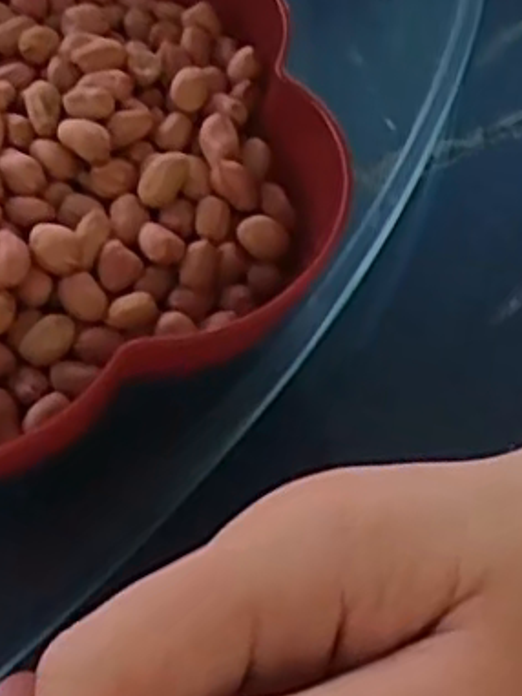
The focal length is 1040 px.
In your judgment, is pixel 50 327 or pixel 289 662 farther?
pixel 50 327

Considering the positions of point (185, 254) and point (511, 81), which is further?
point (511, 81)

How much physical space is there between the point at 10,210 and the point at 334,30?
0.889ft

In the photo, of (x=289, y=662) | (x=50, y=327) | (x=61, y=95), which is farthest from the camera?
(x=61, y=95)

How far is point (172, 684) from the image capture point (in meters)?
0.158

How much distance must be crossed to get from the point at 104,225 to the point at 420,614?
0.467ft

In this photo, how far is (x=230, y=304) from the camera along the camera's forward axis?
0.267m

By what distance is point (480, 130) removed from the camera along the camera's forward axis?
0.371m

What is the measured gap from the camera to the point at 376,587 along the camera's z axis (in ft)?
0.542

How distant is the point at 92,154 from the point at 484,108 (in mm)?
165

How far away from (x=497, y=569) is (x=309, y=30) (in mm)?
378

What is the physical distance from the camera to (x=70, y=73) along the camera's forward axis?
0.958 ft

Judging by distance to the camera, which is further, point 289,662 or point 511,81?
point 511,81

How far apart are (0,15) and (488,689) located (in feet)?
0.780

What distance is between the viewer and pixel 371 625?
165mm

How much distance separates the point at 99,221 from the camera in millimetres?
268

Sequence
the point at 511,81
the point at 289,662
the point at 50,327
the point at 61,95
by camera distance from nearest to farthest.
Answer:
the point at 289,662, the point at 50,327, the point at 61,95, the point at 511,81

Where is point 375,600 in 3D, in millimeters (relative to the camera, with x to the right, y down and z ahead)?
(18, 40, 165)

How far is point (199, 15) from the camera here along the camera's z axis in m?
0.306

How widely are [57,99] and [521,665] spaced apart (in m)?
0.191

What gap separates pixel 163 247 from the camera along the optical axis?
0.868ft

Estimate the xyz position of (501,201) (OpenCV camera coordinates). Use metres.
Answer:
(0.082, -0.050, 0.350)

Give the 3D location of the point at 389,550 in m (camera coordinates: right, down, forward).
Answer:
(0.021, 0.033, 0.168)
